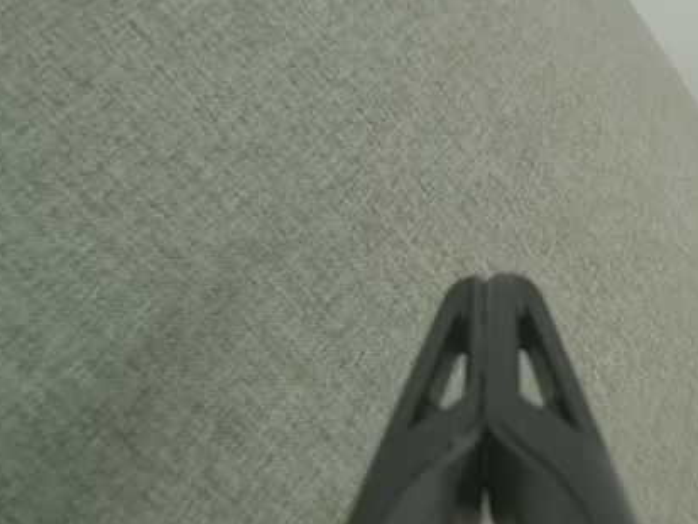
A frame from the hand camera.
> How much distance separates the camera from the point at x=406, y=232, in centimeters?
18.0
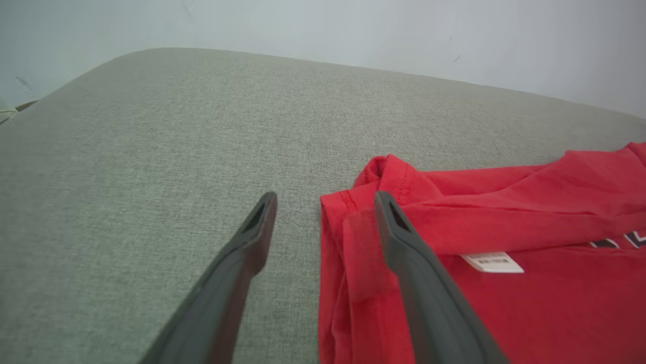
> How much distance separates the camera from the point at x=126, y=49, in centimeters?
48.9
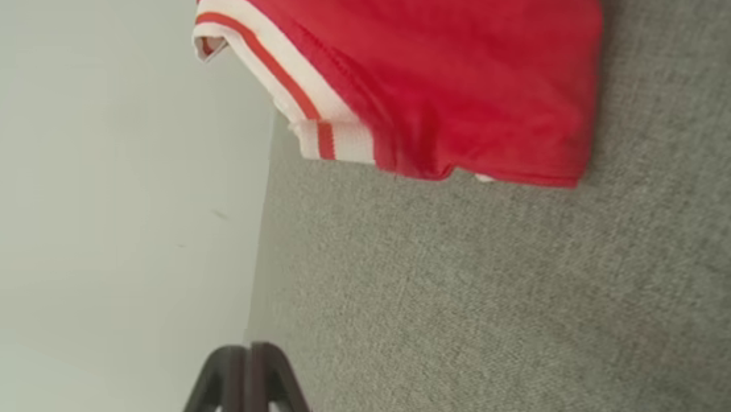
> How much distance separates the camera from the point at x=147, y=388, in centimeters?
54.7
